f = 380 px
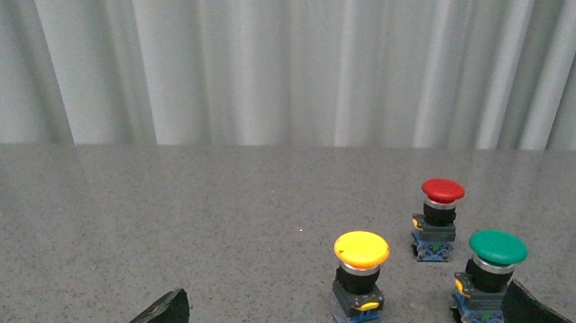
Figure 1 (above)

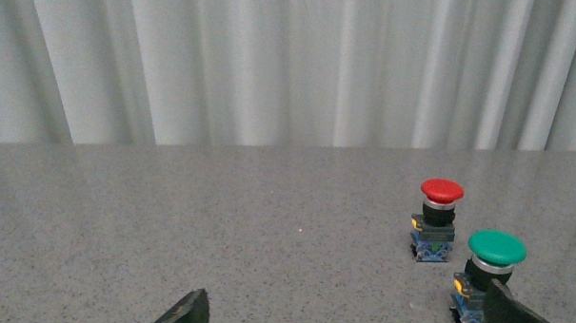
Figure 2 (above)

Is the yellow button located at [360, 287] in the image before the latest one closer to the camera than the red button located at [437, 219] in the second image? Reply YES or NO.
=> YES.
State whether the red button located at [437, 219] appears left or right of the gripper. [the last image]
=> right
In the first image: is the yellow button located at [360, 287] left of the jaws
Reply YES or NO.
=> NO.
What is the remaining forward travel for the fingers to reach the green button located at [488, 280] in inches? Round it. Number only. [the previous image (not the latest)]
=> 5
